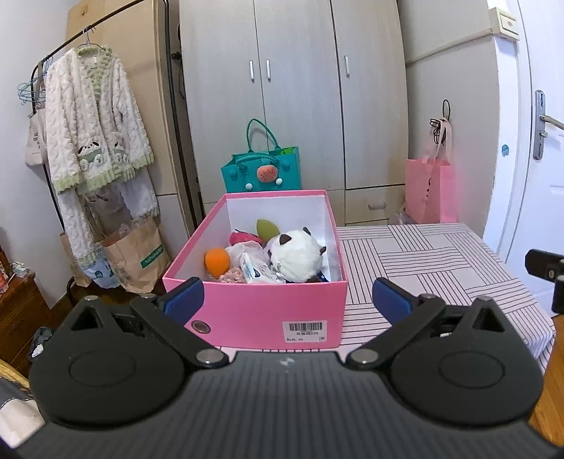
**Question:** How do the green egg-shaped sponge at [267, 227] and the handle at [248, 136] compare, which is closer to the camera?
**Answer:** the green egg-shaped sponge

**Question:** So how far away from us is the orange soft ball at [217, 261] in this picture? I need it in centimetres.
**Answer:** approximately 39.5 centimetres

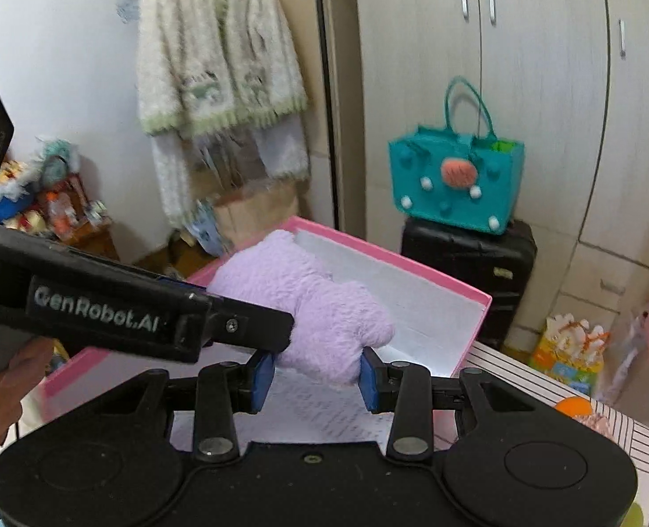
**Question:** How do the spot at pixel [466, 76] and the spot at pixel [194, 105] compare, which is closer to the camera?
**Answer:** the spot at pixel [466, 76]

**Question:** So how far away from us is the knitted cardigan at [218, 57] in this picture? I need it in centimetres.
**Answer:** approximately 82.6 centimetres

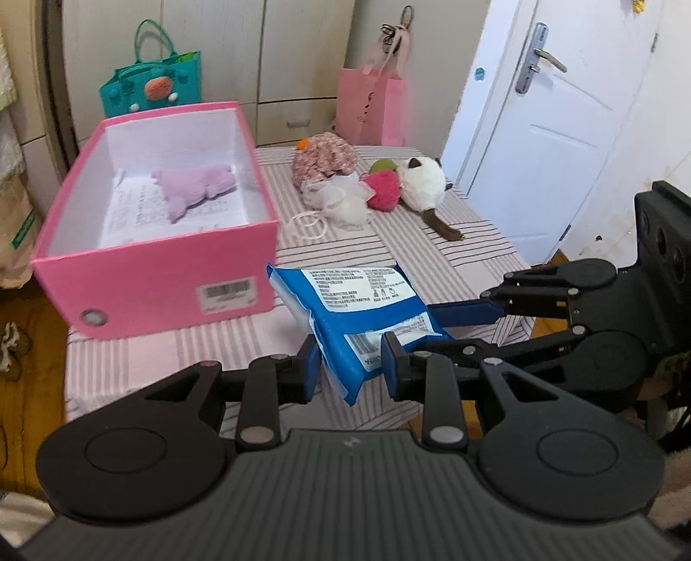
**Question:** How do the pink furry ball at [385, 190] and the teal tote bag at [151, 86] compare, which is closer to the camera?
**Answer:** the pink furry ball

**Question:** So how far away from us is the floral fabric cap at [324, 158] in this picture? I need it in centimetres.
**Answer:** approximately 44.5 centimetres

